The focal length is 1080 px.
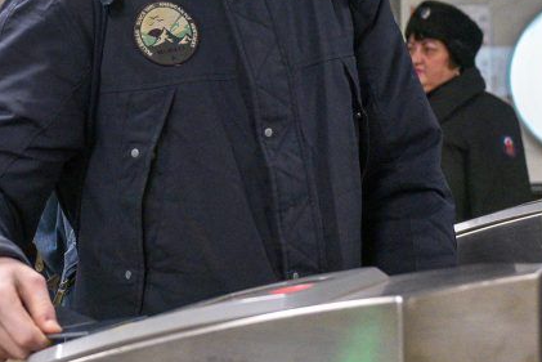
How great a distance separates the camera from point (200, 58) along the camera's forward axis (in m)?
1.16

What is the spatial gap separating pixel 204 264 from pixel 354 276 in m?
0.31

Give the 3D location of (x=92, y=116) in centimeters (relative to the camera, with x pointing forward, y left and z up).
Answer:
(117, 19, 7)

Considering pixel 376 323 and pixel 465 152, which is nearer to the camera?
pixel 376 323

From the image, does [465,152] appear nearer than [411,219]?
No

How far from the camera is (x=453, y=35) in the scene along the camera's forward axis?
380 centimetres

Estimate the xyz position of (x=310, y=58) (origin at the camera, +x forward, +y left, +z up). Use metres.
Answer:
(1.21, -0.04, 0.14)

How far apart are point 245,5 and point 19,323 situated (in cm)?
48

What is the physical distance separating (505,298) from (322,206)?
0.52 m

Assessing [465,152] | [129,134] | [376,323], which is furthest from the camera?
[465,152]

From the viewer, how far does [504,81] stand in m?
5.44

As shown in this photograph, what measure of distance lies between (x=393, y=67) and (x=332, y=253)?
252 mm

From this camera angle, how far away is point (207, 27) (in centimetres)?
117

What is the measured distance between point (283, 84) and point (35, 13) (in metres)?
0.28

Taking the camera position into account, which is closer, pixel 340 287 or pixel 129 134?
pixel 340 287

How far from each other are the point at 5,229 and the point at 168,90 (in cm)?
22

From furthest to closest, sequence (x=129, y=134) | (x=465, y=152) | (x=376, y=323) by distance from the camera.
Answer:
(x=465, y=152)
(x=129, y=134)
(x=376, y=323)

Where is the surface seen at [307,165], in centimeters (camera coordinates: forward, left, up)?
(117, -4, 2)

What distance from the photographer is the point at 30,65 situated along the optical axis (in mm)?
1118

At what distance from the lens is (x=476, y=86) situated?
3.77 m

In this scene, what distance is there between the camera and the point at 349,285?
79 cm

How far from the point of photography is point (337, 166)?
1198 mm

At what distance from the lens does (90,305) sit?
3.84 feet
